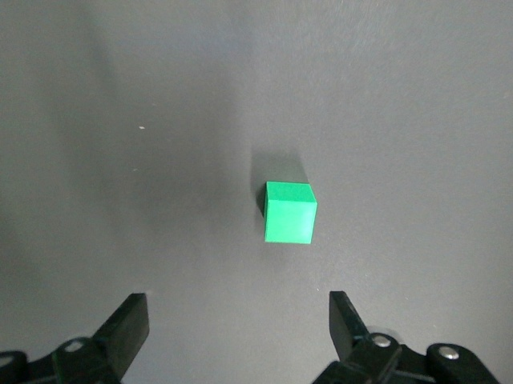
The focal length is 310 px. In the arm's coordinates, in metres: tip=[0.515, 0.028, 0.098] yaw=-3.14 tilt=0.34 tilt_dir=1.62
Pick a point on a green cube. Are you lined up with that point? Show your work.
Green cube: at (289, 211)
Spot straight below the gripper: (243, 218)
Offset right in the image ~ 0.034 m
Offset up in the image ~ 0.023 m
Image right, in the arm's axes = (cos(yaw), sin(yaw)) = (cos(-3.14), sin(-3.14)) = (-1.000, -0.002)
Image up, in the arm's axes = (-sin(yaw), cos(yaw)) = (0.002, -1.000)
Move = offset right * image right + offset up * image up = 0.034 * (-1.000, -0.002) + 0.023 * (0.002, -1.000) = (-0.034, -0.023) m
New position = tip + move = (0.515, 0.028) + (-0.034, -0.023) = (0.481, 0.005) m
Distance to move = sqrt((-0.034)**2 + (-0.023)**2) = 0.041 m
Lined up (within 0.02 m)? 0.041 >= 0.02, so no
